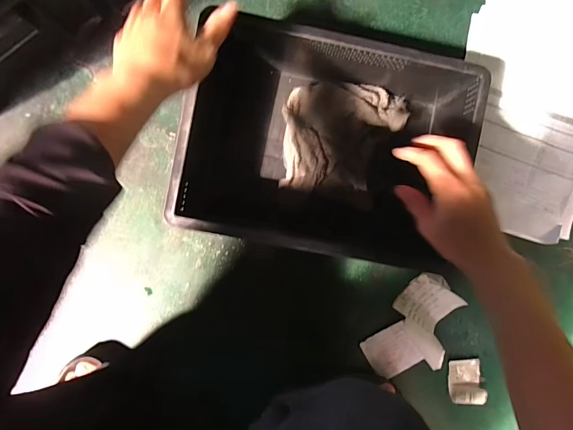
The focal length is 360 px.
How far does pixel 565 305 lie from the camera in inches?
20.62

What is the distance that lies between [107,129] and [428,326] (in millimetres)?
474

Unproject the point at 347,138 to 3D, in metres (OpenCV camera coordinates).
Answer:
(0.084, -0.104, 0.490)

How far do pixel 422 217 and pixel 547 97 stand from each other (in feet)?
1.128

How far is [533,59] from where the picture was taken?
50.3cm

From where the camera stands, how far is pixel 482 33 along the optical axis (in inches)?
20.18

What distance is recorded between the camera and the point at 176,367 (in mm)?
483

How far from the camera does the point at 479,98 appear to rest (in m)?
0.404

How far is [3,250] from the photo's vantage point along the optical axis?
18.0cm

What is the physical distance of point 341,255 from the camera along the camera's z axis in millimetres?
527

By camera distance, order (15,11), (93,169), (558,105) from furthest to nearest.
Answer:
(558,105)
(15,11)
(93,169)

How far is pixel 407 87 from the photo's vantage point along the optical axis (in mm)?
492

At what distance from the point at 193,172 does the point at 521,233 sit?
0.481 meters

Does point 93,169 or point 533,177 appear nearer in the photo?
point 93,169

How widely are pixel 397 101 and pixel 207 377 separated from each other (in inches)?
18.14

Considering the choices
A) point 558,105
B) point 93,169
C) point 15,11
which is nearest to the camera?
point 93,169

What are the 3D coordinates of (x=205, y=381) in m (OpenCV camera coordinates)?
(-0.109, 0.226, 0.493)

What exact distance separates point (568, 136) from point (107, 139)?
0.595 meters

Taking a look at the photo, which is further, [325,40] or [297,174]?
[297,174]

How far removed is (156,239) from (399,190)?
13.44 inches

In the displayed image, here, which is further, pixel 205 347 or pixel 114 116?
pixel 205 347

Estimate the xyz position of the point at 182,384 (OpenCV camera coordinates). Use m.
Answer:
(-0.136, 0.224, 0.480)

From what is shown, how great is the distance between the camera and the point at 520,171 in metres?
0.513
